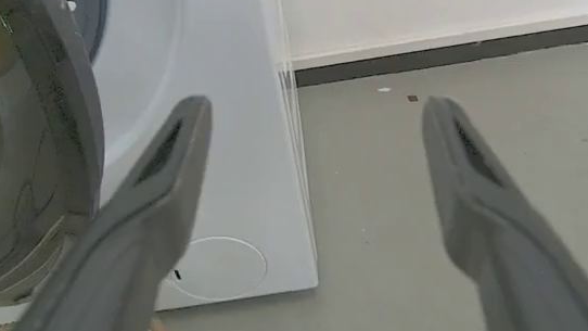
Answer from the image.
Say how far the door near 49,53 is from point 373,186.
Between the door near 49,53 and point 373,186, the distance is 64.7 cm.
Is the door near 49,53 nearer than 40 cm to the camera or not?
Yes
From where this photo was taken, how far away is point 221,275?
The depth of point 221,275 is 66.2 cm.
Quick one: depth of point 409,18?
From the lens, point 409,18 is about 99.5 cm away.
